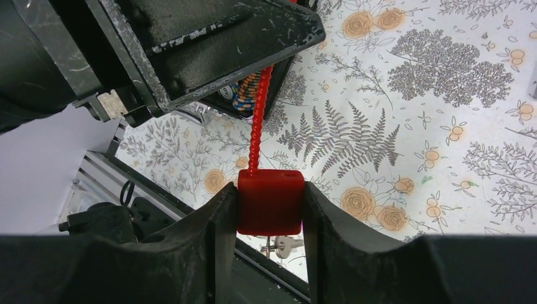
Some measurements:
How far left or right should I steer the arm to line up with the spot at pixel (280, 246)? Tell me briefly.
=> Looks like 1.3 cm right.
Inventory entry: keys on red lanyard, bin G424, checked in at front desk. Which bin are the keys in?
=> G424
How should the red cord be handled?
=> Gently, without yanking it
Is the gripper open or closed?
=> Closed on the red object
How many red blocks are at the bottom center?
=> There is one red block.
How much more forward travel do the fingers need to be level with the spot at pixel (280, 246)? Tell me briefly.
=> Looks like 5.5 cm.
